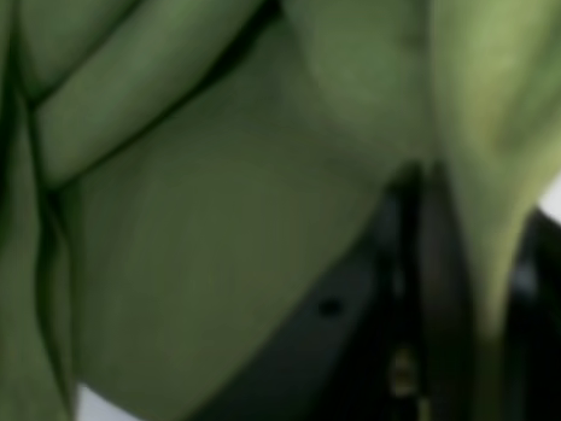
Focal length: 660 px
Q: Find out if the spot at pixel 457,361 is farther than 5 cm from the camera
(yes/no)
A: yes
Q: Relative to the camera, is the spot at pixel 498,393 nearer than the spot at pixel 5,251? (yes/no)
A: yes
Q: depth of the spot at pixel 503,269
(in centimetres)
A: 8.8 cm
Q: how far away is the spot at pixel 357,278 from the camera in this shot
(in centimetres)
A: 8.9 cm
